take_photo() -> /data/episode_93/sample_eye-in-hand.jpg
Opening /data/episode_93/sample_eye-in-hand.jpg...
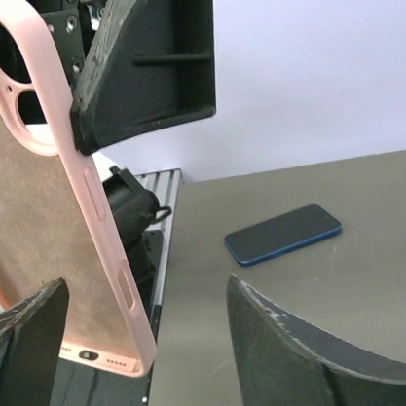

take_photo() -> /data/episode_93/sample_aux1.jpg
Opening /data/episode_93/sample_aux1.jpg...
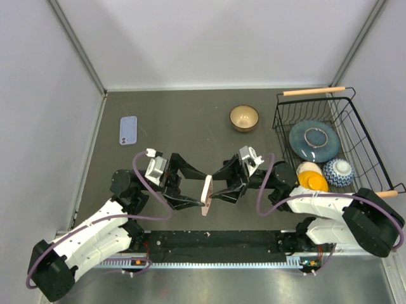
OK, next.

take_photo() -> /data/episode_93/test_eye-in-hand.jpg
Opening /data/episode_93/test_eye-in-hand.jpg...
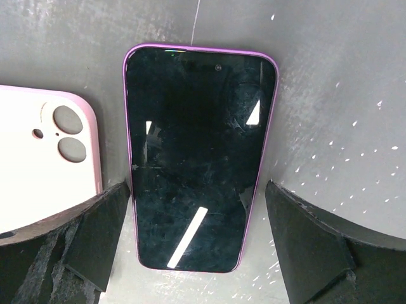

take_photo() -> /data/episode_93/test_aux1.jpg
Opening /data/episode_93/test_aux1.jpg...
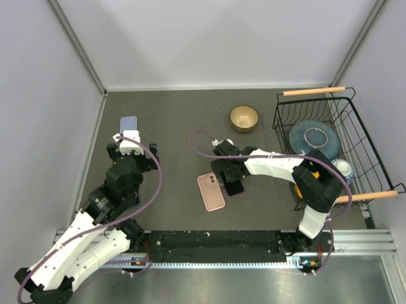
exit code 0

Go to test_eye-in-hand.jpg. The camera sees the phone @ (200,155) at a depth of 13.2 centimetres.
